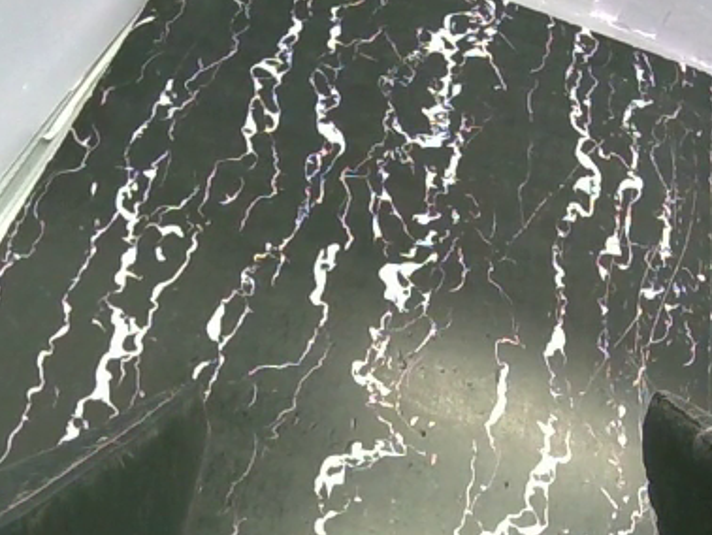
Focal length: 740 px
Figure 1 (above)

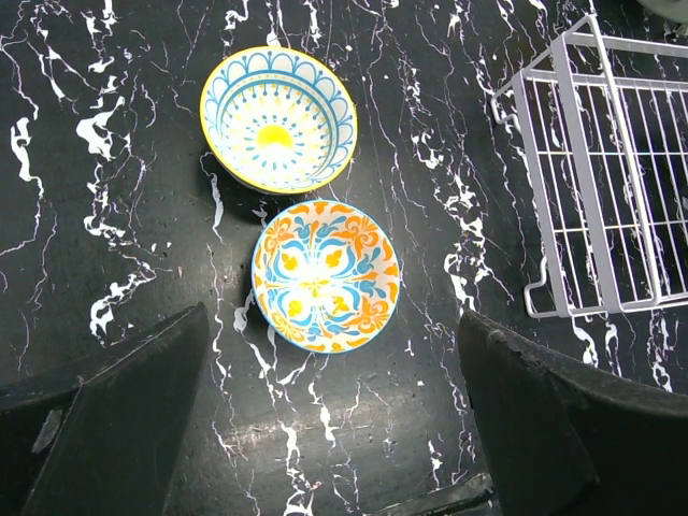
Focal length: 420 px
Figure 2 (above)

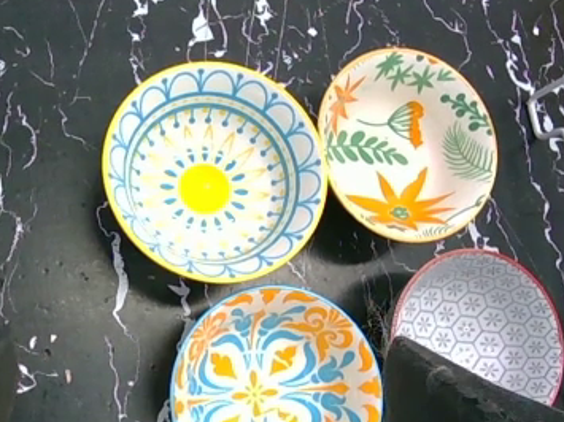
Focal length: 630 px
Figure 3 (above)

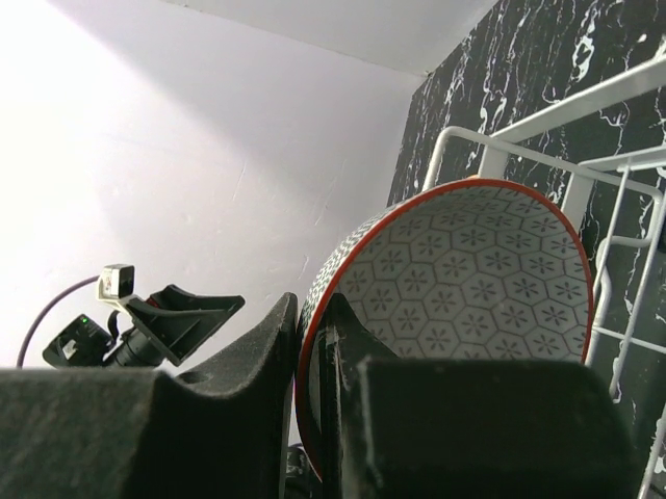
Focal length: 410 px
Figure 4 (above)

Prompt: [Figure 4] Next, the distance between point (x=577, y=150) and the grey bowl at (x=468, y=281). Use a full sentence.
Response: The estimated distance from the grey bowl at (x=468, y=281) to point (x=577, y=150) is 21.4 centimetres.

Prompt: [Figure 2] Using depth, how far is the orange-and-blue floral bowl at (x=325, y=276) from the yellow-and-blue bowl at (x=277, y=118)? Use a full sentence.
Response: The 3D distance between the orange-and-blue floral bowl at (x=325, y=276) and the yellow-and-blue bowl at (x=277, y=118) comes to 14.5 centimetres.

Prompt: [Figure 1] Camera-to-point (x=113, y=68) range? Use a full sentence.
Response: Point (x=113, y=68) sits 59.2 centimetres from the camera.

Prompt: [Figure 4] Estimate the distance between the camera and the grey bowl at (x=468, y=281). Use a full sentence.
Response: The distance from the camera to the grey bowl at (x=468, y=281) is 18.1 centimetres.

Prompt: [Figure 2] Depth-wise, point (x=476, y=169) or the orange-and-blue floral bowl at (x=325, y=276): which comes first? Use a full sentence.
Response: Between point (x=476, y=169) and the orange-and-blue floral bowl at (x=325, y=276), the one more in the foreground is the orange-and-blue floral bowl at (x=325, y=276).

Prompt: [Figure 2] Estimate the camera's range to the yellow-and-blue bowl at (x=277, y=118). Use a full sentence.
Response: Measured from the camera, the yellow-and-blue bowl at (x=277, y=118) is 36.9 centimetres away.

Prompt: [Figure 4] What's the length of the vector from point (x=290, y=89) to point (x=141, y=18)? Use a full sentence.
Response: The distance separating point (x=290, y=89) and point (x=141, y=18) is roughly 33.4 centimetres.

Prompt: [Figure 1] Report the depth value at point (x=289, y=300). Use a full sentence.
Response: Point (x=289, y=300) has a depth from the camera of 51.3 centimetres.

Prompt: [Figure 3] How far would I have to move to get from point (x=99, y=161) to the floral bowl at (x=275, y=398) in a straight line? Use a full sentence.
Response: Point (x=99, y=161) and the floral bowl at (x=275, y=398) sit about 18.3 centimetres from each other.

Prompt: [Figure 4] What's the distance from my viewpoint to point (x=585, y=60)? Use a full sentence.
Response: Point (x=585, y=60) has a depth from the camera of 33.5 centimetres.

